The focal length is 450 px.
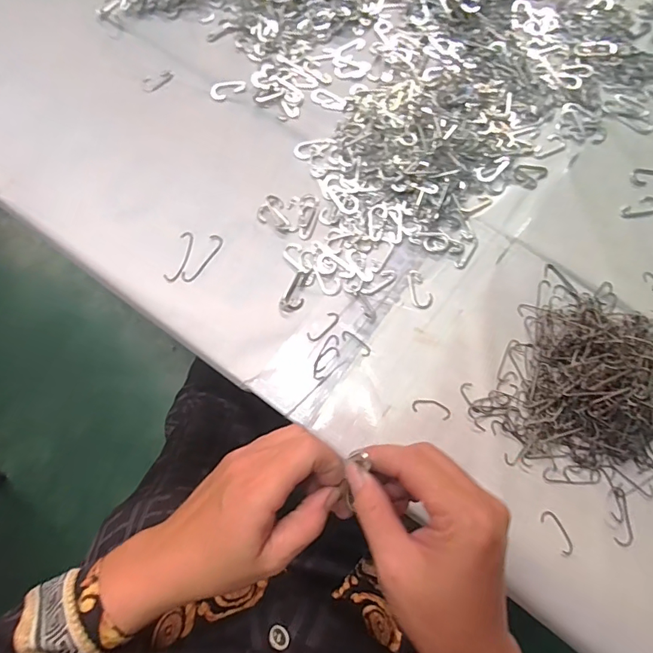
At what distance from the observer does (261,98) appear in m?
0.467

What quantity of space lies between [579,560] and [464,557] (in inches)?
8.56

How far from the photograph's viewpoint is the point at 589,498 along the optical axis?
363 mm

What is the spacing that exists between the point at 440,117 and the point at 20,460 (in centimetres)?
131.3

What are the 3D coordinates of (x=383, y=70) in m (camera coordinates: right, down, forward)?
(0.062, -0.277, 0.485)

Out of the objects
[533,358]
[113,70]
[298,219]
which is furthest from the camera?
[113,70]

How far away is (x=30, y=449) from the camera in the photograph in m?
1.198

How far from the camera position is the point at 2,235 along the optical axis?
1325 millimetres

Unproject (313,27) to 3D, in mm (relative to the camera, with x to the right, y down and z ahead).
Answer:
(-14, -335, 500)

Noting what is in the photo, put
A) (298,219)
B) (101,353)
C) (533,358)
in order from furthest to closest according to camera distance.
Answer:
1. (101,353)
2. (298,219)
3. (533,358)

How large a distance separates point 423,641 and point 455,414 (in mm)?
198

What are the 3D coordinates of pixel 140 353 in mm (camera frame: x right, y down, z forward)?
(-509, 75, 1225)

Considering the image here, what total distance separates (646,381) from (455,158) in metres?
0.249

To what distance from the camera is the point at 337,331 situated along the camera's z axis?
403mm

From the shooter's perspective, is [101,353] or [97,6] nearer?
[97,6]

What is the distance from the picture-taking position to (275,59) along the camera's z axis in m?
0.491

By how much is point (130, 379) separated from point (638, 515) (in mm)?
1172

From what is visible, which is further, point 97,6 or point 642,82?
point 97,6

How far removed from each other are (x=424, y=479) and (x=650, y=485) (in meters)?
0.268

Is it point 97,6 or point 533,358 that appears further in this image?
point 97,6

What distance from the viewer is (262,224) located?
43.6cm

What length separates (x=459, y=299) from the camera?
41.2cm

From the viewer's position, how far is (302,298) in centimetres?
41.3
